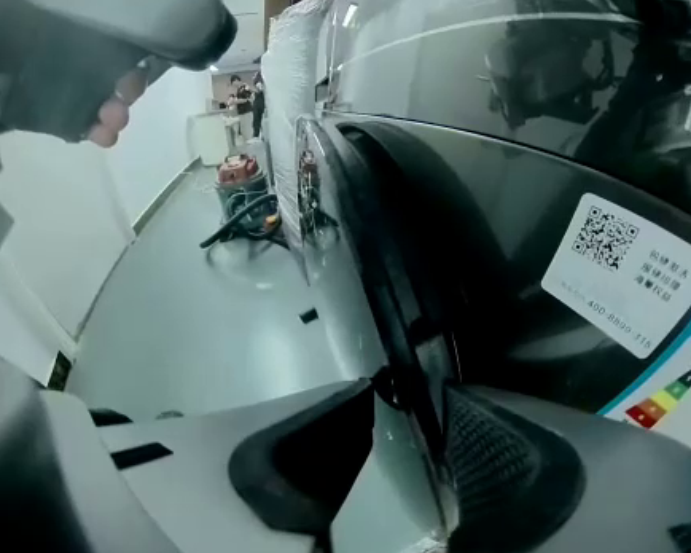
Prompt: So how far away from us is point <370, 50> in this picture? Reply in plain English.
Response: Estimated at 5.1 inches.

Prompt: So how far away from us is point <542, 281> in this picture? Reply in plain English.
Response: Estimated at 2.4 inches.

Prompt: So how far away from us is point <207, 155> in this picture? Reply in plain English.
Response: Estimated at 105.5 inches.

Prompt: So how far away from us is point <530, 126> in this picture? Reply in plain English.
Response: Estimated at 2.0 inches.

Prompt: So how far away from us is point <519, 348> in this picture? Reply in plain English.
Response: Estimated at 3.0 inches.

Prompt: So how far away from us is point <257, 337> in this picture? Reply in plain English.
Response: Estimated at 37.3 inches.

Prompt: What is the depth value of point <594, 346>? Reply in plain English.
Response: Somewhere near 1.8 inches.

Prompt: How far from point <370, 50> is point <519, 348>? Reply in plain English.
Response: My estimate is 7.9 inches.

